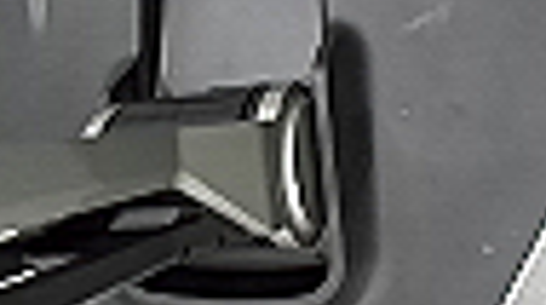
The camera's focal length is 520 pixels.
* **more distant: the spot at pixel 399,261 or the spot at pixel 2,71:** spot at pixel 2,71
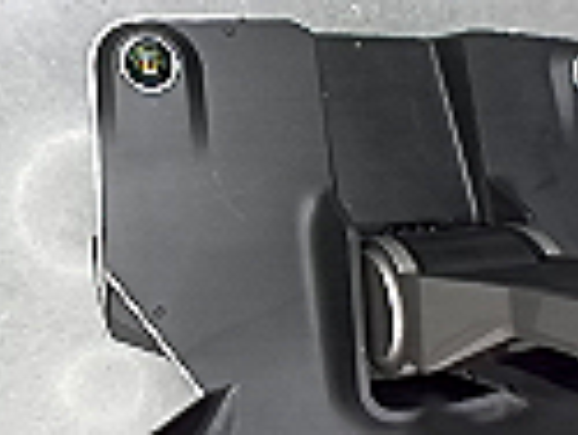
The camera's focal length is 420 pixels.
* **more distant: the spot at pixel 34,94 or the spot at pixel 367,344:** spot at pixel 34,94
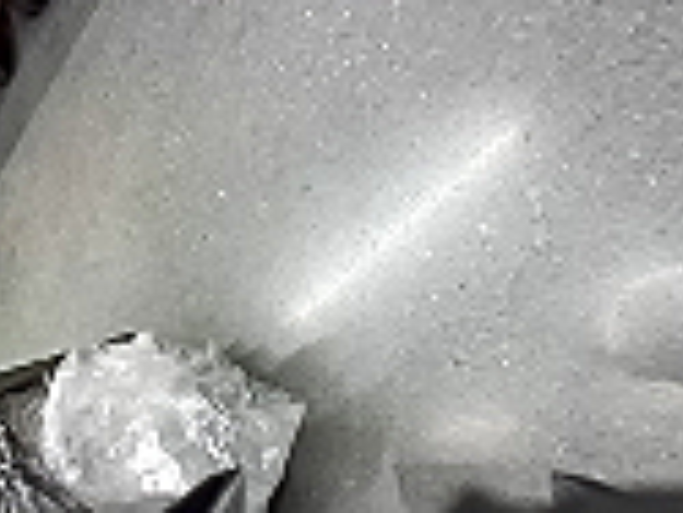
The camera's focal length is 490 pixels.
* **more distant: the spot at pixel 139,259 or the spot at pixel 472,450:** spot at pixel 139,259
